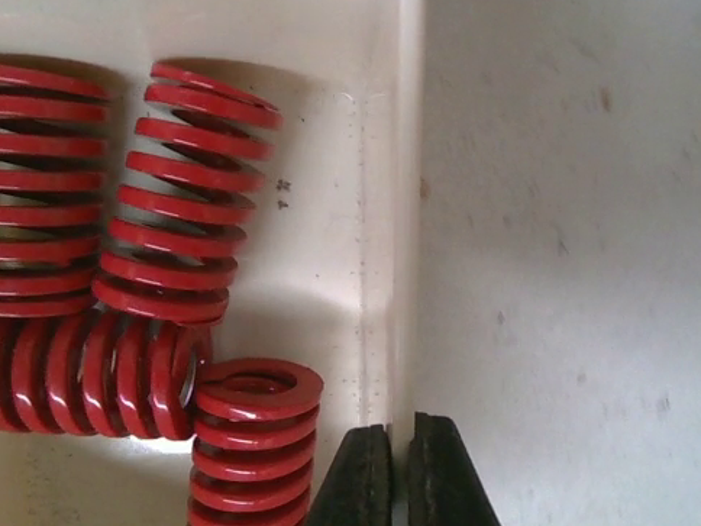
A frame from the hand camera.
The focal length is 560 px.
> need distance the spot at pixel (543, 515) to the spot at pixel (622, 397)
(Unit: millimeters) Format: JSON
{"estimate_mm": 42}
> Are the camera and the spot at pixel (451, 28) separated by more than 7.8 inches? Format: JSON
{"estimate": false}
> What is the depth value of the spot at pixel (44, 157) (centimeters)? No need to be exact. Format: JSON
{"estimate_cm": 12}
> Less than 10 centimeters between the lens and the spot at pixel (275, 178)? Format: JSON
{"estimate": false}
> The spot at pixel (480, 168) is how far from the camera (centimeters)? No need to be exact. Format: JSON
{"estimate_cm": 15}
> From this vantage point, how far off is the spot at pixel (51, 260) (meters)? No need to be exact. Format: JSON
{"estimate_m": 0.12}
